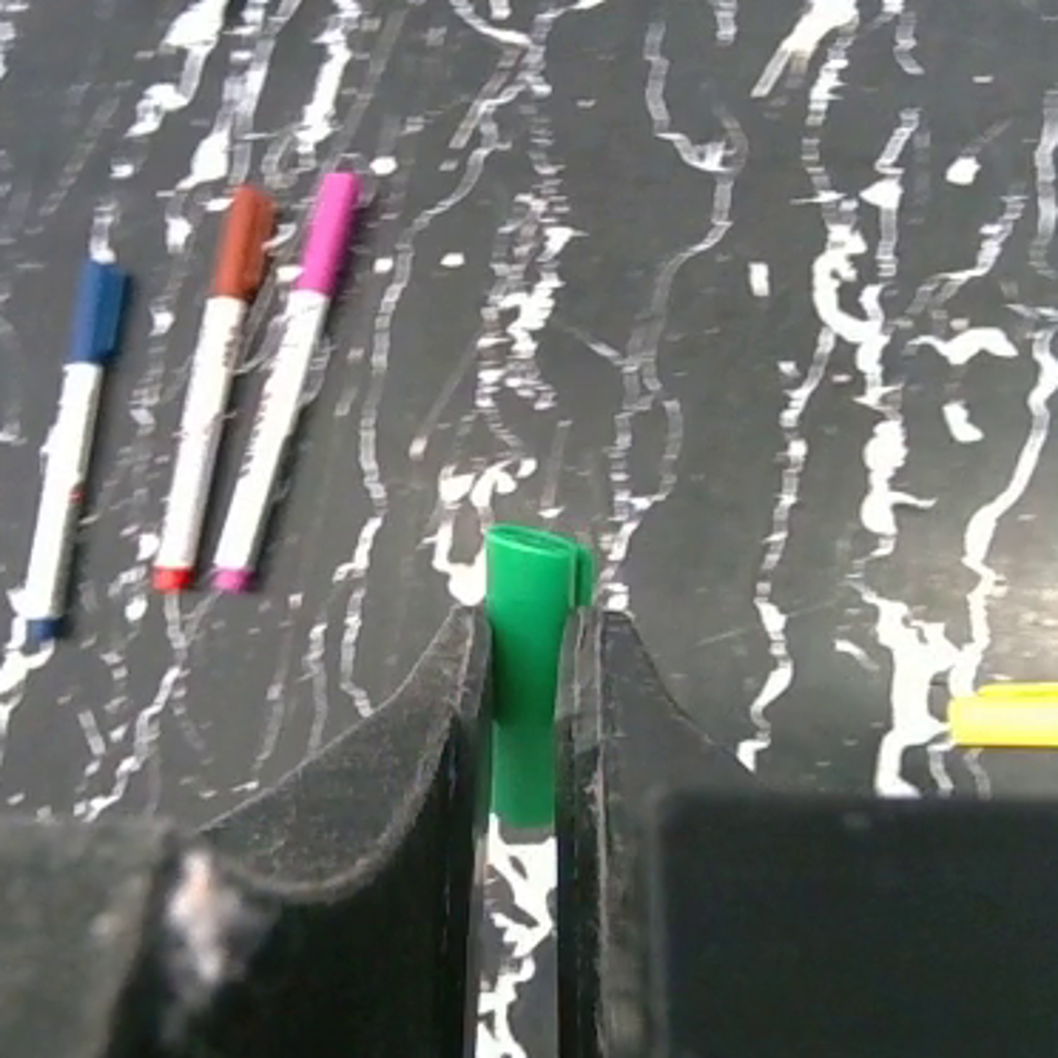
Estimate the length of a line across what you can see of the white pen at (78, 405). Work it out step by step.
Real size ≈ 14.0 cm
Edge pixels: (32, 644), (106, 262)
Size in the image = sqrt((106 - 32)^2 + (644 - 262)^2) = 389 px
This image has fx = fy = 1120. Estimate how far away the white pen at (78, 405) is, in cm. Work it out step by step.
Depth = focal length * real size / size in the image = 1120 * 14.0 / 389 = 40.3 cm
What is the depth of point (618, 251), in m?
0.33
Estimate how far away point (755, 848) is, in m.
0.03
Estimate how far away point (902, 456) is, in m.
0.28
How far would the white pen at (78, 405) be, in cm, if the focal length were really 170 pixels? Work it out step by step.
Depth = focal length * real size / size in the image = 170 * 14.0 / 389 = 6.1 cm
